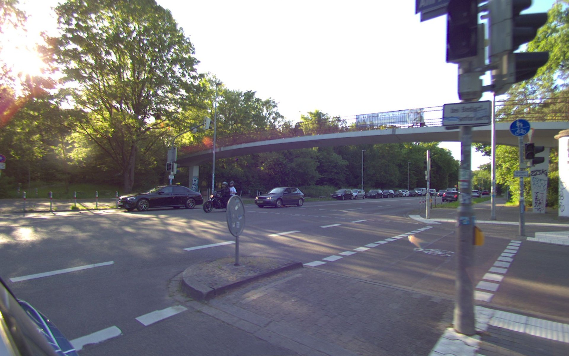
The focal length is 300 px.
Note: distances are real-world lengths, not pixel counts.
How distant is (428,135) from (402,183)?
6318 centimetres

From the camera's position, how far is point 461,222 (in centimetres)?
1328

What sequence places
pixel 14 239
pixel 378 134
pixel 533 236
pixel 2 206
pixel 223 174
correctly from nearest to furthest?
pixel 14 239 → pixel 533 236 → pixel 2 206 → pixel 378 134 → pixel 223 174

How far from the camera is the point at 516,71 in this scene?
269 centimetres

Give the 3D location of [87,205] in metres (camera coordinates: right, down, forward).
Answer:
(-11.65, 1.66, 17.89)

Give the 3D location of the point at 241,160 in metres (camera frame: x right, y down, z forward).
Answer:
(-6.10, -2.62, 46.77)

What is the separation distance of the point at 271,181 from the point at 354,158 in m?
34.1

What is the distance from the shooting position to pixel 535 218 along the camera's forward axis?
46.1ft

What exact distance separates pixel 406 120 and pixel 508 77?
1941 centimetres

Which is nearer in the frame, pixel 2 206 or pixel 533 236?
pixel 533 236

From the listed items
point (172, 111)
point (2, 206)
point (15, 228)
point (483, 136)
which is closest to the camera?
point (15, 228)

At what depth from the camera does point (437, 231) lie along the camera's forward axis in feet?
35.4

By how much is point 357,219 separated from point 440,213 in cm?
619

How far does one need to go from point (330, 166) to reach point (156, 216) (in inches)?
1647

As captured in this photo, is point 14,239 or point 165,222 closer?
point 14,239

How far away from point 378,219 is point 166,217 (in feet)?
31.6

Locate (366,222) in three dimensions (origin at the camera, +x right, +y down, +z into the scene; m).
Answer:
(3.76, 1.91, 12.86)

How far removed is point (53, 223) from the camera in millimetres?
9437

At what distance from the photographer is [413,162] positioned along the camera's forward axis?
79710 mm

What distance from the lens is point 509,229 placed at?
431 inches

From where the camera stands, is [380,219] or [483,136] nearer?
[380,219]

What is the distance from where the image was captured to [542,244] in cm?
839

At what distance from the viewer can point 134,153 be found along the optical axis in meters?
30.4
